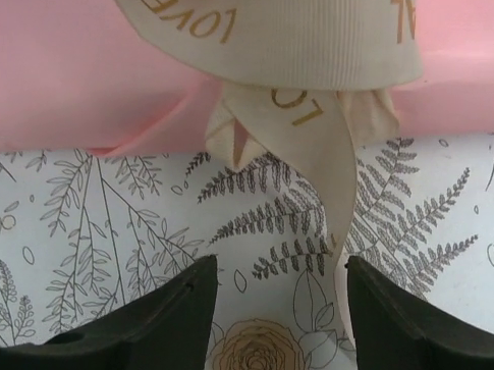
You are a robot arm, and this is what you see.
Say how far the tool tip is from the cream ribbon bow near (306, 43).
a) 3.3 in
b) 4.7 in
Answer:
a) 3.3 in
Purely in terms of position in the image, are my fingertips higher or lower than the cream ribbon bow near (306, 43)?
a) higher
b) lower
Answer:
b) lower
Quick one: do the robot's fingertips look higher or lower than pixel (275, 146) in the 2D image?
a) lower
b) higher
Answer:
a) lower
